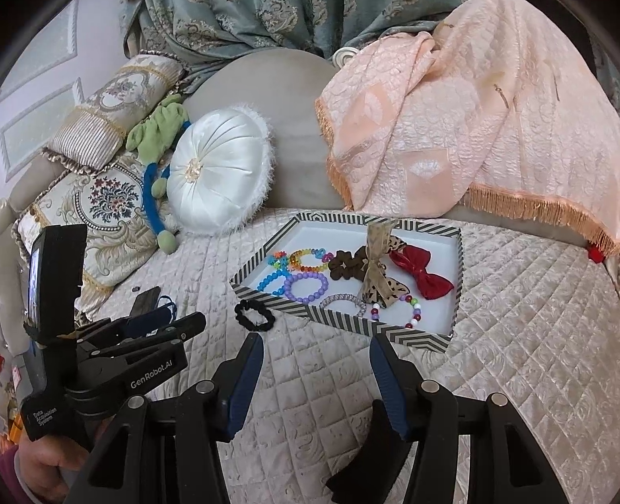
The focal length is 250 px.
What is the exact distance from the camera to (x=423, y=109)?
40.5 centimetres

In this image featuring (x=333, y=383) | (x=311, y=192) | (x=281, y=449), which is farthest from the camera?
(x=311, y=192)

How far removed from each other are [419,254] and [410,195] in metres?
0.175

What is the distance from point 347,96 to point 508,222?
1.486ft

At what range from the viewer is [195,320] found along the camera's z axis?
7.48 inches

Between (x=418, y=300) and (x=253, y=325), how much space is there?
0.233m

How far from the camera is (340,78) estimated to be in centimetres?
48.4

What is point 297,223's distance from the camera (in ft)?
1.731

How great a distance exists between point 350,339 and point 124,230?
0.701m

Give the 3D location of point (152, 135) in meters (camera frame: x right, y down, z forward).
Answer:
(-0.573, -0.444, 0.691)

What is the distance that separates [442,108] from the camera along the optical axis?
1.255 ft

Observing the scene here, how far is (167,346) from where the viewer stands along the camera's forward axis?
4.89 inches

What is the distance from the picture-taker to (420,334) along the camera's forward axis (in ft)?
0.763

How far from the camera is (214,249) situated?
0.570 m

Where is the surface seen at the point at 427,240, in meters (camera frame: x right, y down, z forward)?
(0.211, -0.024, 0.408)

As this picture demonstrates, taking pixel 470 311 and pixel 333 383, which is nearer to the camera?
pixel 333 383

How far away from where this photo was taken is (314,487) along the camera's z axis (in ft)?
0.480

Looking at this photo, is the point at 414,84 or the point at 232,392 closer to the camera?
the point at 232,392

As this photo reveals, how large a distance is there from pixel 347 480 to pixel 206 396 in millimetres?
165

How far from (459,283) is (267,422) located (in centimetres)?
29.1

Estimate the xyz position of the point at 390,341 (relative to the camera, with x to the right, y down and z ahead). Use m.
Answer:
(0.096, 0.105, 0.267)

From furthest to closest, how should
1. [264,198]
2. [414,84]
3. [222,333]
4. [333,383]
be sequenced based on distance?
[264,198]
[414,84]
[222,333]
[333,383]

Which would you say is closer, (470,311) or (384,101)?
(470,311)
